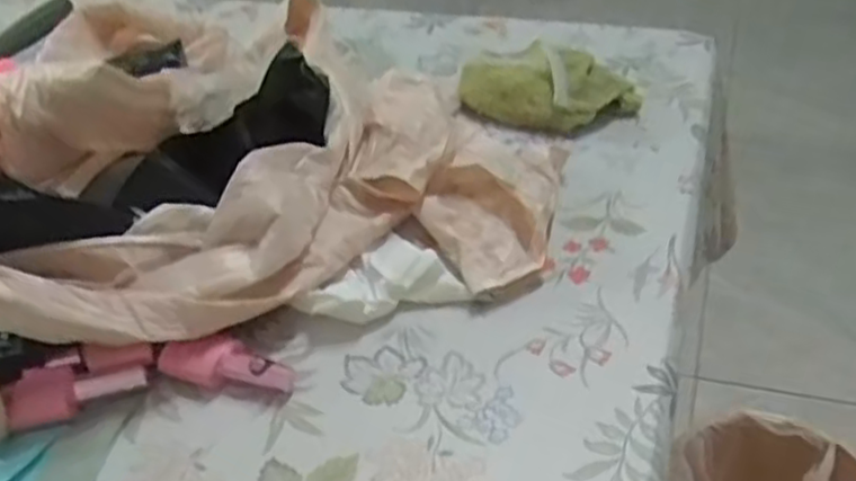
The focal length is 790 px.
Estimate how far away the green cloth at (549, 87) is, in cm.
59.3
